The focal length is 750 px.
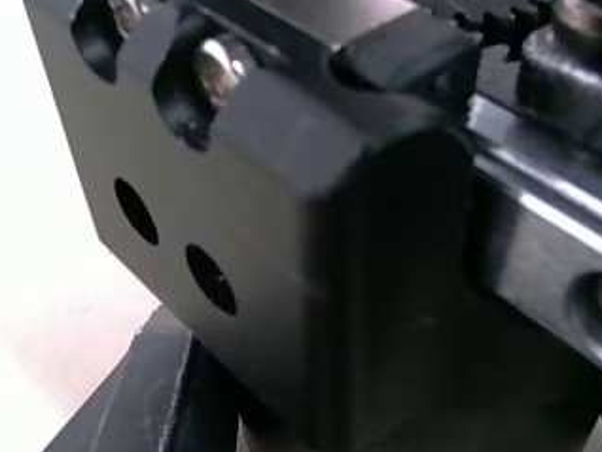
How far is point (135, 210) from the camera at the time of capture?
64 mm

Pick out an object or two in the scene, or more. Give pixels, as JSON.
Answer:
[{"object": "block", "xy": [318, 239]}]

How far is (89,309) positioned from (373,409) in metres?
0.068

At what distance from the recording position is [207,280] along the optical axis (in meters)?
0.060

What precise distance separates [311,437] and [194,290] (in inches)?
0.59

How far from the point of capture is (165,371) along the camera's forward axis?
0.069 metres

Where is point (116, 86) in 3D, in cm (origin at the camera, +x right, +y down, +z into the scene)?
(-1.4, -1.1, 5.8)

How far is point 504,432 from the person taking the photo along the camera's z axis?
0.070 meters

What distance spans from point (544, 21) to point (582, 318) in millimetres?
24

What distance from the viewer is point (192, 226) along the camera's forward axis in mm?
57

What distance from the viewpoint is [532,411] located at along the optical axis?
0.226 feet

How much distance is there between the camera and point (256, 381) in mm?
61

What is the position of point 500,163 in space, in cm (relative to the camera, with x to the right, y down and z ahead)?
(1.4, -0.4, 5.1)

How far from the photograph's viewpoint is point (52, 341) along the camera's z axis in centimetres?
10.9
